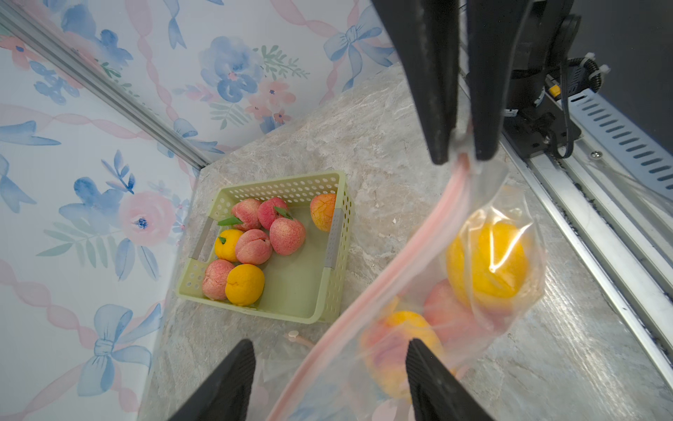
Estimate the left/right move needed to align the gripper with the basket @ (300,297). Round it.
left: 2 inches
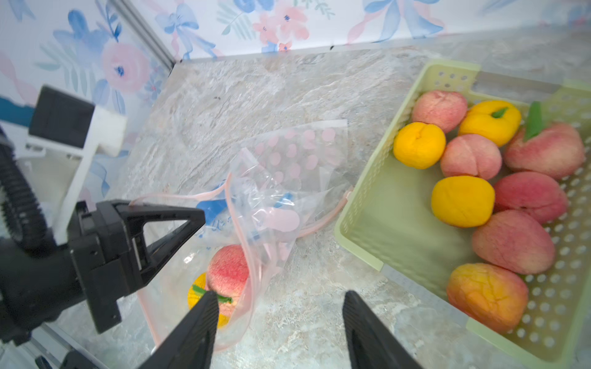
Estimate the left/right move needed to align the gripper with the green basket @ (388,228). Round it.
right: 6 inches
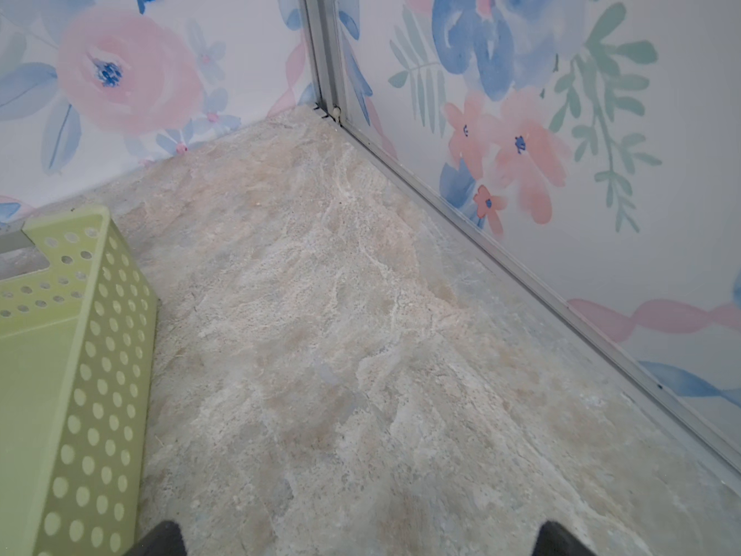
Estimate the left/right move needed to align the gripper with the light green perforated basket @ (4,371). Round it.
left: 12 inches
